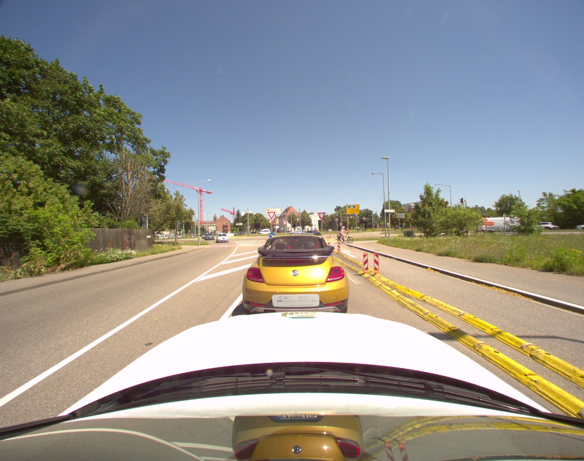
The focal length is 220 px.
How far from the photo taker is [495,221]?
31.3m

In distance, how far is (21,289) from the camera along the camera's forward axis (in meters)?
6.76

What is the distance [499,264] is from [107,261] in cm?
1846

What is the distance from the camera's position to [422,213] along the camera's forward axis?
2353cm

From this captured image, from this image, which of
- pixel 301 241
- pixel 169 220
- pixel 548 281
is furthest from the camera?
pixel 169 220

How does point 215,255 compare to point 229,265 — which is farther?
point 215,255

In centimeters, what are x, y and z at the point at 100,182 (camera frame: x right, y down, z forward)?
(-1380, -324, 1542)

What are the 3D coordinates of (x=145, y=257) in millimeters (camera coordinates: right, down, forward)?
(-10659, 1957, 15504)

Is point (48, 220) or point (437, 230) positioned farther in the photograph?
point (437, 230)

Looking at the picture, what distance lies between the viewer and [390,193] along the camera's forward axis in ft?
68.8

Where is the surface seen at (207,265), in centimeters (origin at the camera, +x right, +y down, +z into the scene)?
(-425, 173, 1051)

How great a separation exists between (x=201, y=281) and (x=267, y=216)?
1452 cm

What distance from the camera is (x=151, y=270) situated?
10052 millimetres

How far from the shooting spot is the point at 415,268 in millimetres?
8372

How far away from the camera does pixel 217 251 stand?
1937 centimetres

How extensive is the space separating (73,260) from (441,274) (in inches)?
600

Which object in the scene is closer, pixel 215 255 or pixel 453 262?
pixel 453 262

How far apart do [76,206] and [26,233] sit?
4.00m

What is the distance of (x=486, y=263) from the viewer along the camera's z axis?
8028 millimetres

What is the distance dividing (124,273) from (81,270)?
2724 mm

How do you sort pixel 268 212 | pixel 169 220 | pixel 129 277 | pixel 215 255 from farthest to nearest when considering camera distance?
pixel 169 220 → pixel 268 212 → pixel 215 255 → pixel 129 277

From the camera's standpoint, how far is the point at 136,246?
16434 mm

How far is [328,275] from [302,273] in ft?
1.49
